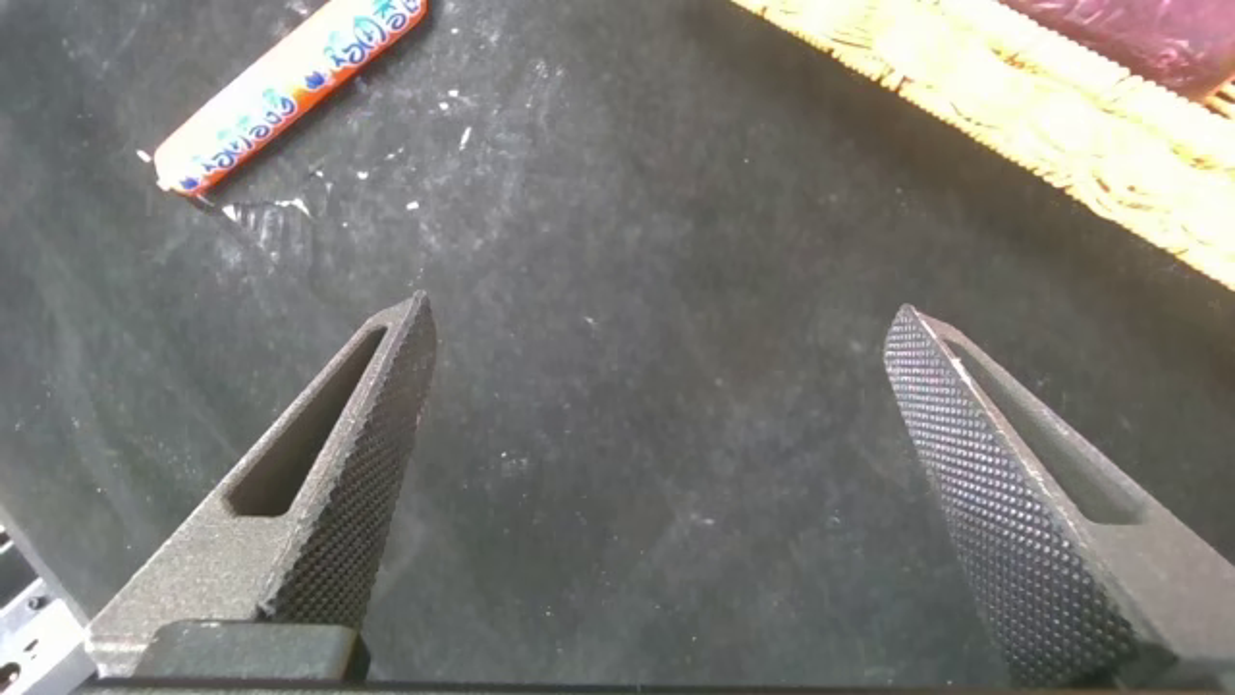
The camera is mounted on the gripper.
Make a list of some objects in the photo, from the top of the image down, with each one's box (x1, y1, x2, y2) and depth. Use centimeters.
yellow wicker basket: [733, 0, 1235, 290]; 17.4 cm
orange candy tube: [152, 0, 428, 197]; 29.1 cm

